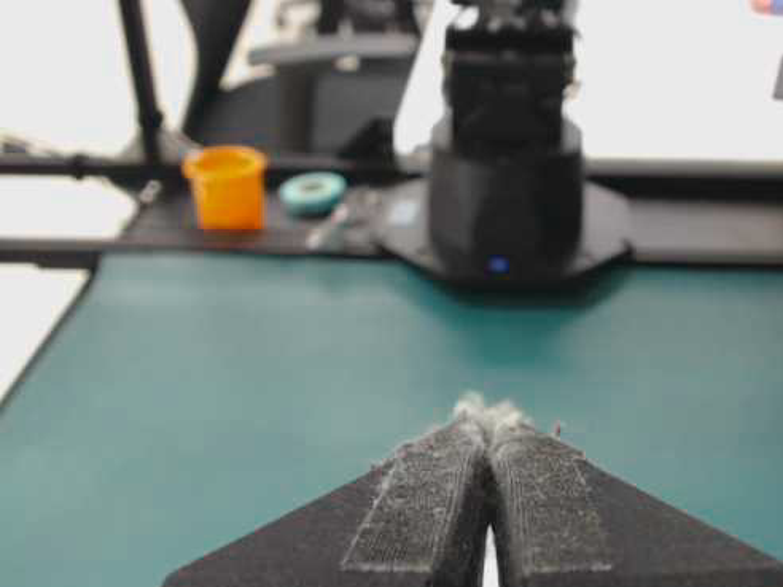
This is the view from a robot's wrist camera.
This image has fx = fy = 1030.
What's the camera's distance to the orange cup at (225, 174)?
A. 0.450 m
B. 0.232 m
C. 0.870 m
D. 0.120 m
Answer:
C. 0.870 m
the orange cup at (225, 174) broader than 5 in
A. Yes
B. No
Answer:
B. No
